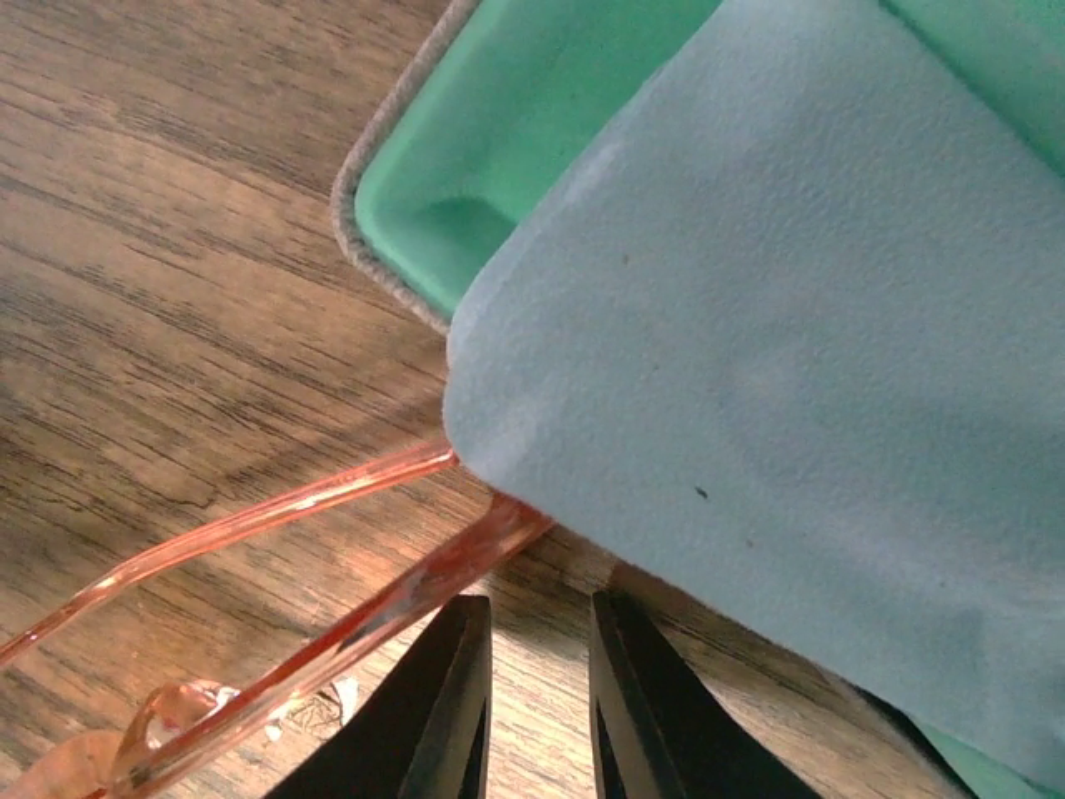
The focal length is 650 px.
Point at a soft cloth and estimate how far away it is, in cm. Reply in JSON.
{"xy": [762, 350], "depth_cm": 7.3}
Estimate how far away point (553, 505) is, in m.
0.072
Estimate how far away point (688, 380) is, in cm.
7.4
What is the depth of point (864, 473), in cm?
7.3
